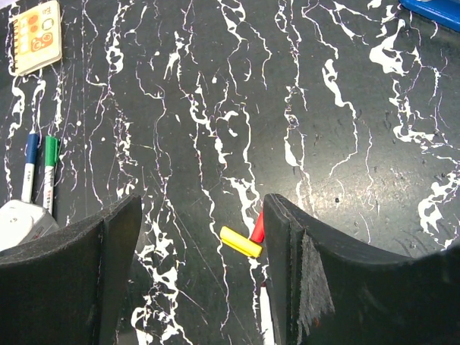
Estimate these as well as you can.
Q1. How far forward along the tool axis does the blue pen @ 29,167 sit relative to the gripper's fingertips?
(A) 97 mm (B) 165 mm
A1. (B) 165 mm

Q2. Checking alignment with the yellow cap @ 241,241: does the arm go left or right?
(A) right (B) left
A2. (A) right

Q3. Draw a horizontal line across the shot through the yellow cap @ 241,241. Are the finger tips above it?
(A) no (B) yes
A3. (B) yes

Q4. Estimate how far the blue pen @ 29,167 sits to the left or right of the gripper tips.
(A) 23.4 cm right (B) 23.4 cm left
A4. (B) 23.4 cm left

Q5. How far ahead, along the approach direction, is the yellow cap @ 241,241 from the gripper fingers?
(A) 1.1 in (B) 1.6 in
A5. (B) 1.6 in

